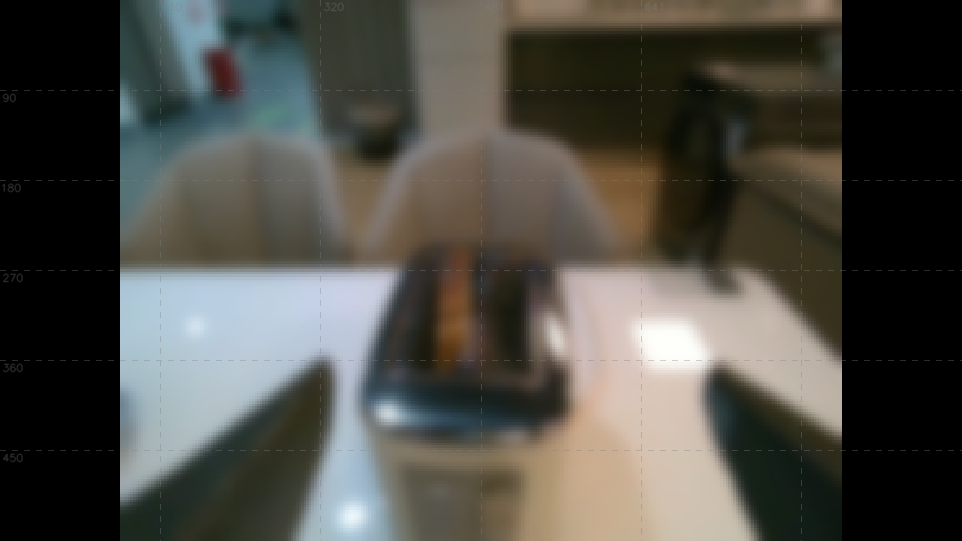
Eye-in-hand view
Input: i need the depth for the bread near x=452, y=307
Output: Around 348 mm.
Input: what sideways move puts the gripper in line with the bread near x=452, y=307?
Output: Estimate: 30 mm to the left.
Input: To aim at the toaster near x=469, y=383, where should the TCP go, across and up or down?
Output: 17 mm to the left and 150 mm down in the gripper's own frame.
